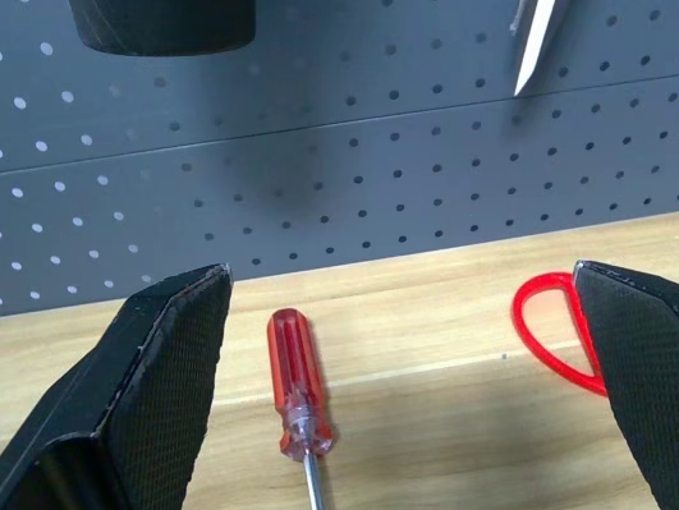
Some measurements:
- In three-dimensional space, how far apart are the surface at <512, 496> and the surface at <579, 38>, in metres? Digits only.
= 0.234
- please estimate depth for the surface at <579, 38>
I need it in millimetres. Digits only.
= 263
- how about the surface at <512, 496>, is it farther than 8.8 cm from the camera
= yes
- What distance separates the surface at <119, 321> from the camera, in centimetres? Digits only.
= 7.5
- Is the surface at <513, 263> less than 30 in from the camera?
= yes
